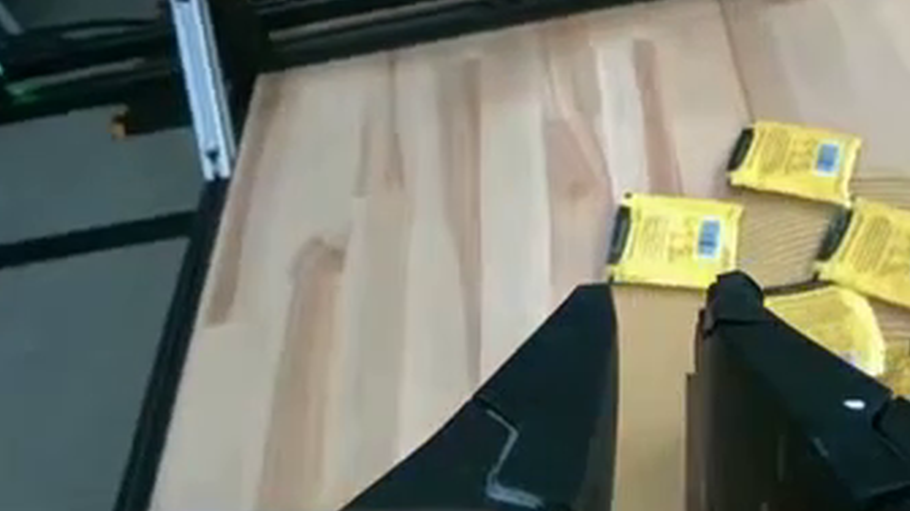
How much jaw opening does the edge-on yellow sachet at pixel <677, 232> require?
Options: 0.125 m | 0.216 m | 0.374 m | 0.073 m
0.073 m
How far does the edge-on yellow sachet at pixel <677, 232> lie from the point of view of this shot?
Options: 0.252 m | 0.770 m | 0.530 m | 0.365 m
0.530 m
